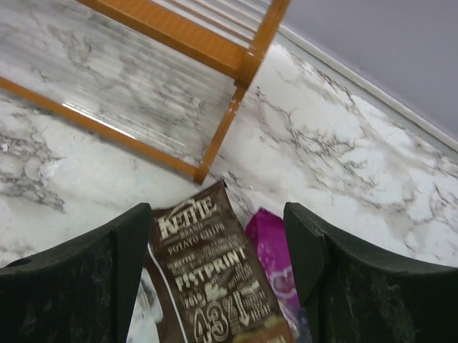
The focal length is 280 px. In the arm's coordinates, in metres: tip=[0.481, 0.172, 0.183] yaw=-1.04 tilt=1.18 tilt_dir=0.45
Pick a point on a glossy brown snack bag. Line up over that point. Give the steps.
Glossy brown snack bag: pixel (215, 296)
Spot straight below the gripper: (198, 226)
Error right in the picture ≈ 0.015 m
Error up in the picture ≈ -0.057 m
Picture right, in the arm's axes = (cos(yaw), sin(yaw)) = (cos(-1.04), sin(-1.04)) = (0.506, -0.862)
Picture up, in the arm's axes = (-sin(yaw), cos(yaw)) = (0.862, 0.506)
Move = error right × picture right + error up × picture up = 0.015 × (0.506, -0.862) + (-0.057) × (0.862, 0.506) = (-0.042, -0.042) m
New position = tip + move = (0.481, 0.172) + (-0.042, -0.042) = (0.439, 0.130) m
Distance to move = √((-0.042)² + (-0.042)²) = 0.059 m
Lined up already (within 0.02 m)? 0.059 ≥ 0.02, so no
